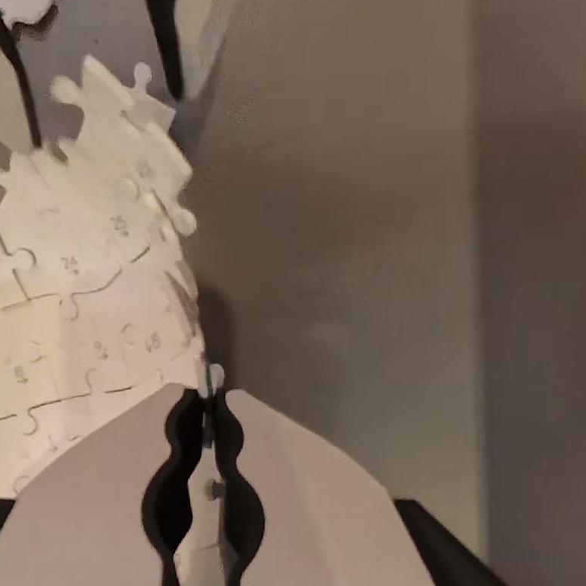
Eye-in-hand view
The spot at pixel (537, 585) — depth?
A) 20 inches
B) 37 inches
C) 6 inches
D) 11 inches
C

Checking: how far is the spot at pixel (510, 253) from my camera right now?
A) 15 inches
B) 7 inches
B

Is it the case that the spot at pixel (543, 546) lies farther from the camera than the spot at pixel (462, 68)?
A) No
B) Yes
A

Does the spot at pixel (90, 404) fall at a range of less than 9 inches from the camera?
A) No
B) Yes
B

